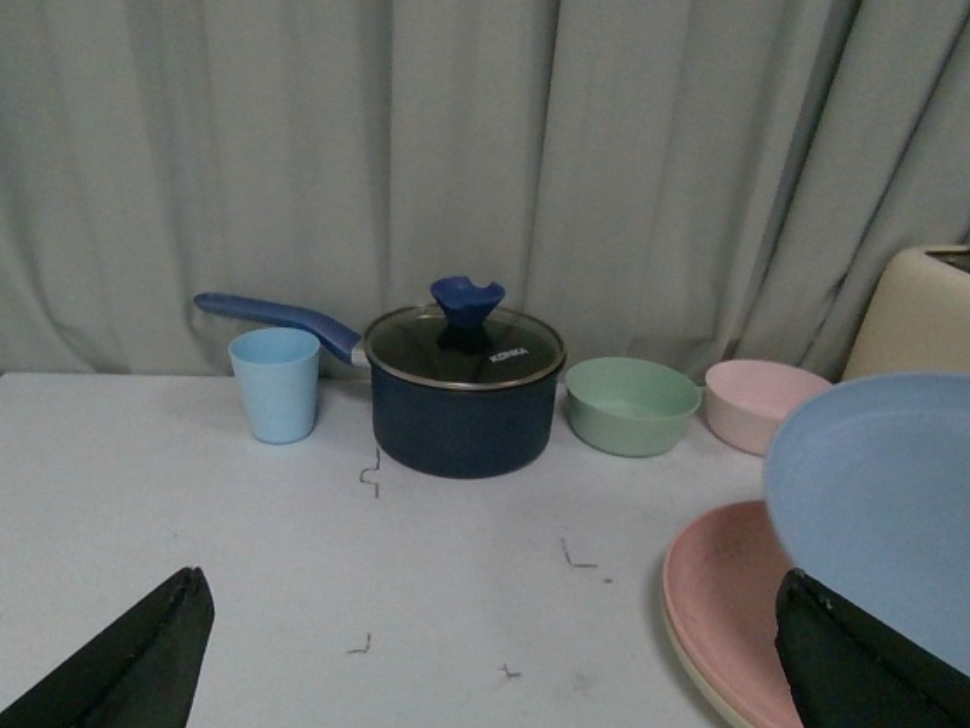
Input: Does the pink plate at <727, 565> sit on the left-hand side of the gripper in this picture? Reply YES or NO.
Output: NO
Input: how much further forward from the jaw tips to the pink plate at <727, 565>
A rough figure will do.
Output: approximately 11 inches
Input: find the forward offset of the blue plate at <871, 462> from the fingertips along the gripper's pointing direction
A rough figure will do.
Output: approximately 10 inches
Input: Tell me the sideways distance I'd have to cover to line up with the blue plate at <871, 462>. A rough figure will do.
Output: 10 inches right
